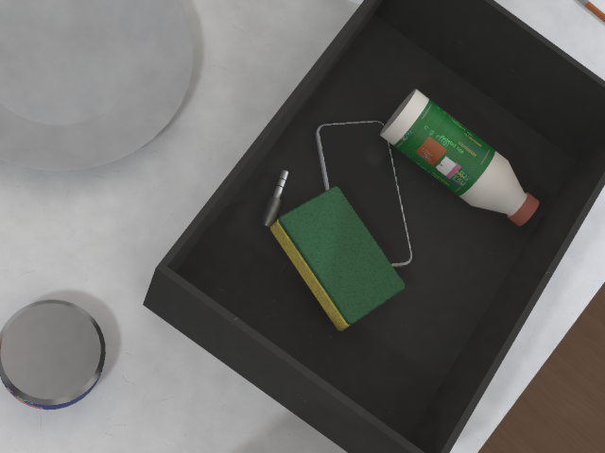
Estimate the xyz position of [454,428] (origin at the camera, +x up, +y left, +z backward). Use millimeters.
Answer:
(-154, -115, -759)

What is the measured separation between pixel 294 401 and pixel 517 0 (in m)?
0.496

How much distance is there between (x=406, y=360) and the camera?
89.1cm

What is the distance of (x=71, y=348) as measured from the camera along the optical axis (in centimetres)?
79.5

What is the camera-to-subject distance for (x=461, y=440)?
88.3 cm

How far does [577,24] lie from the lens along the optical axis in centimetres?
105.1

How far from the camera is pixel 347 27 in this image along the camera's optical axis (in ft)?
2.771

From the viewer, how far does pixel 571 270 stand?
96.0 cm

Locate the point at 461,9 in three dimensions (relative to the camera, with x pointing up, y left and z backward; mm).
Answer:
(198, -146, -913)

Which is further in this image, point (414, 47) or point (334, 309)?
point (414, 47)

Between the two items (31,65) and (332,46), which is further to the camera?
(31,65)

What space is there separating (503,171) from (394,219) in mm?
108

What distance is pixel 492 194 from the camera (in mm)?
912

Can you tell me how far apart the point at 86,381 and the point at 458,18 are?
1.529ft

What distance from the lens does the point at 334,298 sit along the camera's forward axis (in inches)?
33.35

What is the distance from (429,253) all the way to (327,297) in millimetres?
127

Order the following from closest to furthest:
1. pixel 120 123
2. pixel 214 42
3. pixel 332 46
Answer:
pixel 332 46 < pixel 120 123 < pixel 214 42
